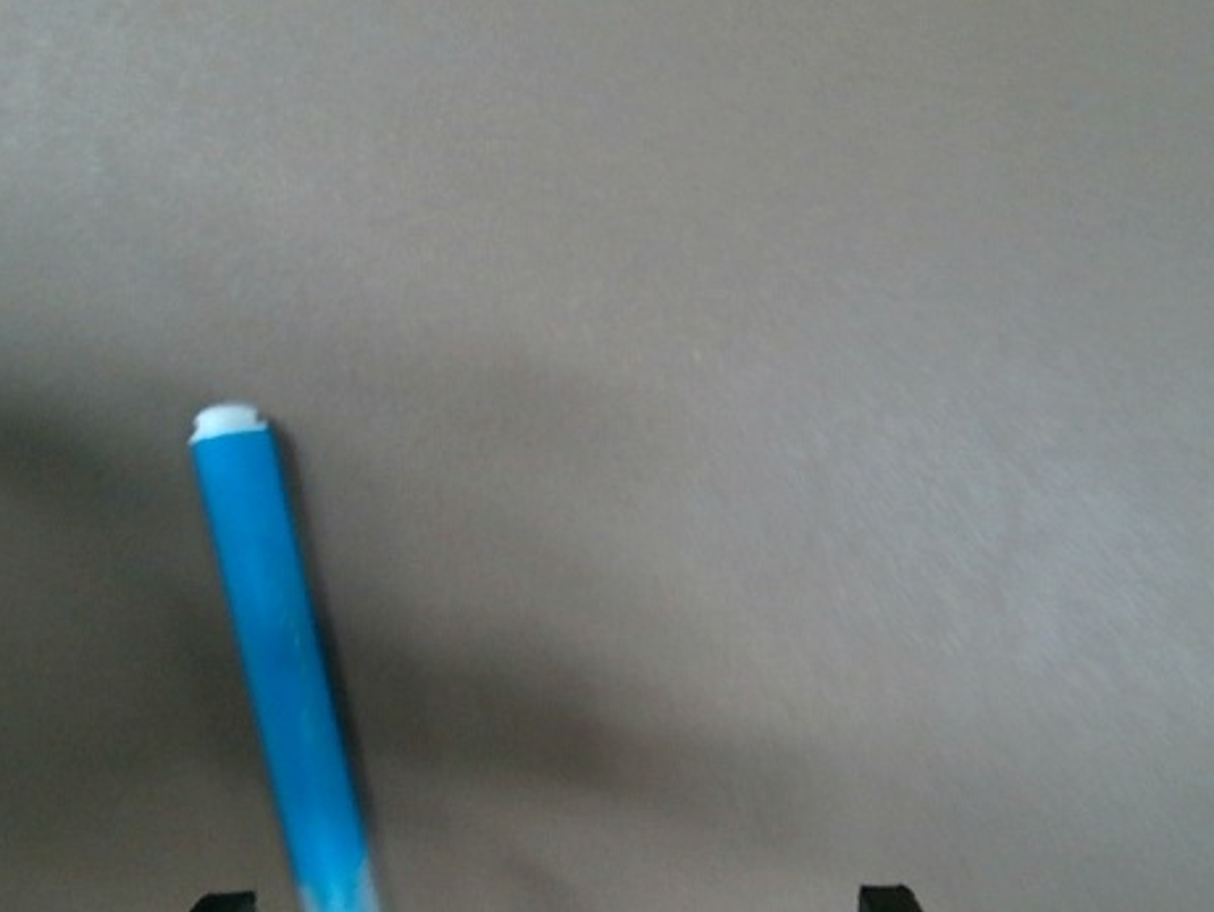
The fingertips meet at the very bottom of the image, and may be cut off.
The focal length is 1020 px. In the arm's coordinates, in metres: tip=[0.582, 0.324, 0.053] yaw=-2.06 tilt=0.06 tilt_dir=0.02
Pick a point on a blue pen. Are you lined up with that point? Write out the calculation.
Blue pen: pixel (300, 721)
Spot straight below the gripper: (579, 804)
Gap right in the image ≈ -0.055 m
Gap up in the image ≈ 0.022 m
Image right, in the arm's axes = (cos(yaw), sin(yaw)) = (cos(-2.06), sin(-2.06)) = (-0.470, -0.883)
Image up, in the arm's axes = (-sin(yaw), cos(yaw)) = (0.883, -0.470)
Move = gap right * image right + gap up * image up = -0.055 * (-0.470, -0.883) + 0.022 * (0.883, -0.470) = (0.045, 0.038) m
Goal = tip + move = (0.582, 0.324) + (0.045, 0.038) = (0.627, 0.362) m
Length of the move = sqrt(0.045^2 + 0.038^2) = 0.059 m
Lined up (within 0.02 m)? 0.059 >= 0.02, so no
